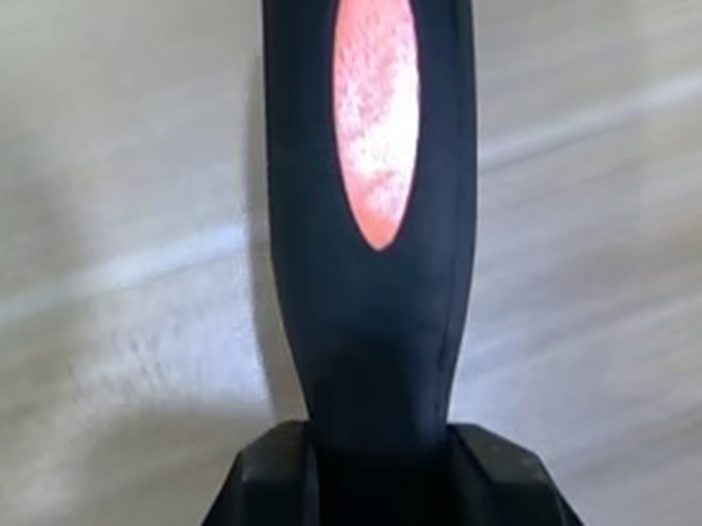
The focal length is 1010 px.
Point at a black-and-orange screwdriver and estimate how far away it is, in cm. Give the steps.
Position in the image: (366, 174)
Endpoints: (270, 179), (476, 172)
Span in pixels = sqrt((476 - 270)^2 + (179 - 172)^2) = 206 px
Real span ≈ 2.3 cm
Depth = focal length * real span / span in pixels = 1010 * 2.3 / 206 = 11.3 cm
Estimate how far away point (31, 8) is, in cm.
15.3
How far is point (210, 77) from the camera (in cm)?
15.2
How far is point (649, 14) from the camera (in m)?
0.152
